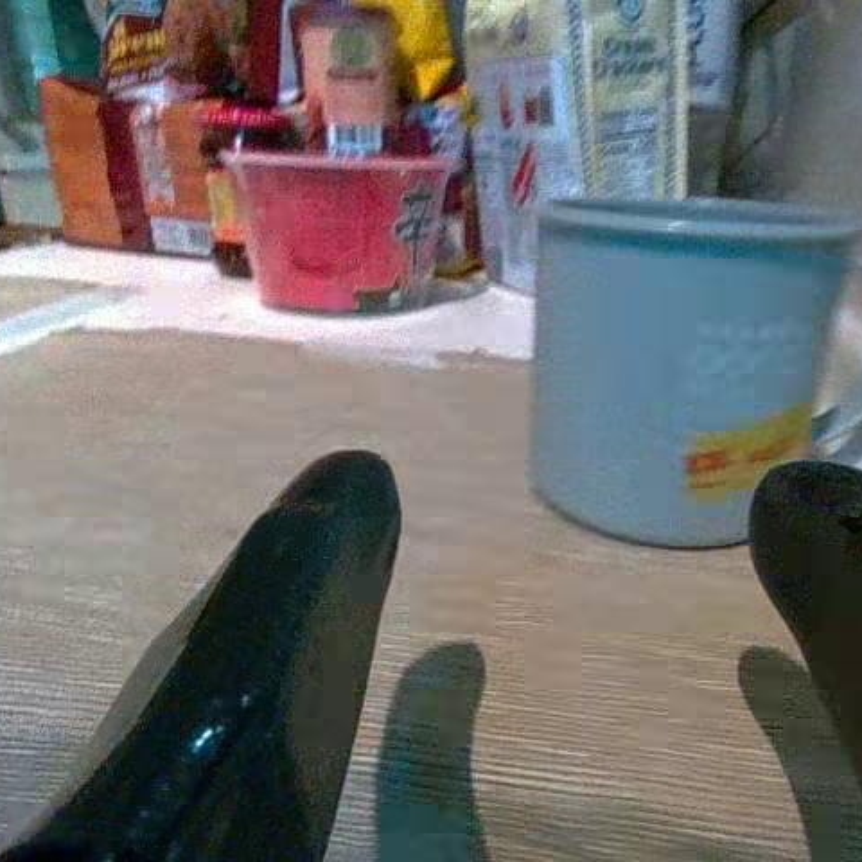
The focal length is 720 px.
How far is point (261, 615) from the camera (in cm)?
6.5
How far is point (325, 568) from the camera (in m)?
0.072
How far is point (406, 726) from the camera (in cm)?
12.7
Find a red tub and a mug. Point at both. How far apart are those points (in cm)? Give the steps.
Red tub: at (342, 228), depth ≈ 38.3 cm
Mug: at (686, 313), depth ≈ 16.0 cm
Gap across the image ≈ 15.4 cm
Depth gap = 38.3 - 16.0 = 22.3 cm
Distance = sqrt(gap across the image^2 + depth gap^2) = sqrt(15.4^2 + 22.3^2) = 27.1 cm
